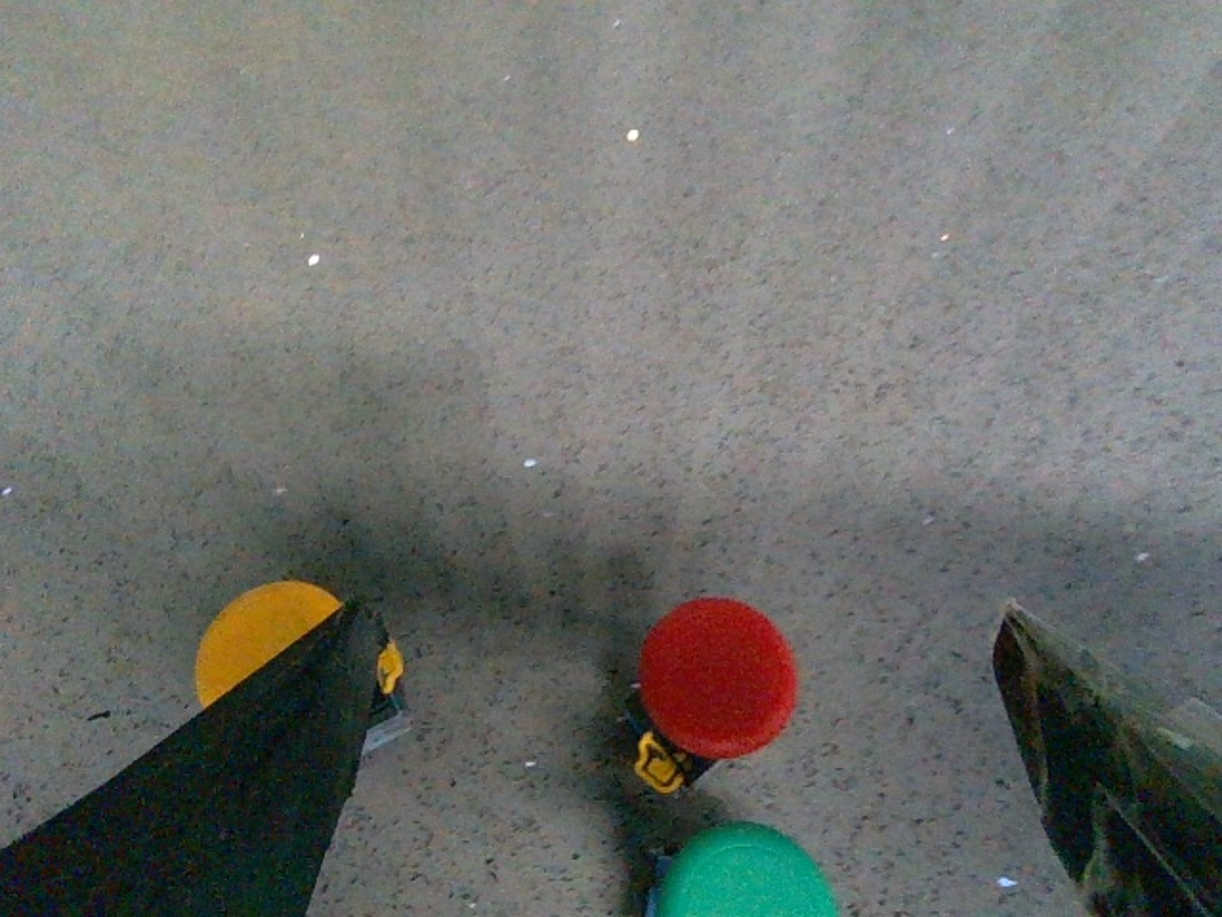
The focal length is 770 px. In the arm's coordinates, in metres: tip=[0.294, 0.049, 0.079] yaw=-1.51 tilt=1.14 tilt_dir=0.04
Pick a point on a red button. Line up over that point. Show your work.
Red button: pixel (716, 677)
Going straight down, the gripper lands at: (610, 833)
Offset right in the picture ≈ 0.019 m
Offset up in the picture ≈ 0.020 m
Picture right, in the arm's axes = (cos(yaw), sin(yaw)) = (cos(-1.51), sin(-1.51)) = (0.061, -0.998)
Picture up, in the arm's axes = (-sin(yaw), cos(yaw)) = (0.998, 0.061)
Move = offset right × picture right + offset up × picture up = 0.019 × (0.061, -0.998) + 0.020 × (0.998, 0.061) = (0.021, -0.018) m
New position = tip + move = (0.294, 0.049) + (0.021, -0.018) = (0.315, 0.031) m
Length of the move = √(0.021² + (-0.018)²) = 0.028 m
Lined up before the move (within 0.02 m)? 0.028 ≥ 0.02, so no
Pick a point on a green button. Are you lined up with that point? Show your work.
Green button: pixel (745, 877)
Going straight down, the gripper lands at: (610, 833)
Offset right in the picture ≈ 0.023 m
Offset up in the picture ≈ -0.020 m
Picture right, in the arm's axes = (cos(yaw), sin(yaw)) = (cos(-1.51), sin(-1.51)) = (0.061, -0.998)
Picture up, in the arm's axes = (-sin(yaw), cos(yaw)) = (0.998, 0.061)
Move = offset right × picture right + offset up × picture up = 0.023 × (0.061, -0.998) + (-0.020) × (0.998, 0.061) = (-0.019, -0.024) m
New position = tip + move = (0.294, 0.049) + (-0.019, -0.024) = (0.275, 0.025) m
Length of the move = √((-0.019)² + (-0.024)²) = 0.031 m
Lined up (within 0.02 m)? 0.031 ≥ 0.02, so no
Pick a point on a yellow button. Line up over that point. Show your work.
Yellow button: pixel (258, 637)
Going straight down, the gripper lands at: (610, 833)
Offset right in the picture ≈ -0.088 m
Offset up in the picture ≈ 0.030 m
Picture right, in the arm's axes = (cos(yaw), sin(yaw)) = (cos(-1.51), sin(-1.51)) = (0.061, -0.998)
Picture up, in the arm's axes = (-sin(yaw), cos(yaw)) = (0.998, 0.061)
Move = offset right × picture right + offset up × picture up = -0.088 × (0.061, -0.998) + 0.030 × (0.998, 0.061) = (0.025, 0.090) m
New position = tip + move = (0.294, 0.049) + (0.025, 0.090) = (0.319, 0.139) m
Length of the move = √(0.025² + 0.090²) = 0.093 m
Lined up before the move (within 0.02 m)? 0.093 ≥ 0.02, so no
